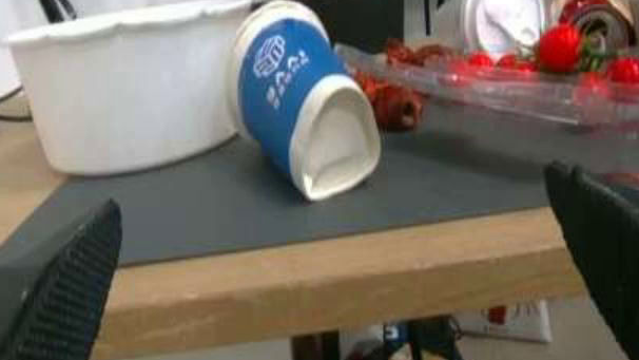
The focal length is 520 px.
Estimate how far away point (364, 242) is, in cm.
26.1
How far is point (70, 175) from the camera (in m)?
0.418
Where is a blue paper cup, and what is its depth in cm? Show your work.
Location: (295, 101)
Edge pixels: (246, 21), (347, 189)
Size in the image = sqrt((347 - 246)^2 + (189 - 21)^2) = 196 px
Actual size: about 12.3 cm
Distance = focal length * actual size / size in the image = 520 * 12.3 / 196 = 32.6 cm
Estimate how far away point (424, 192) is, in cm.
30.1
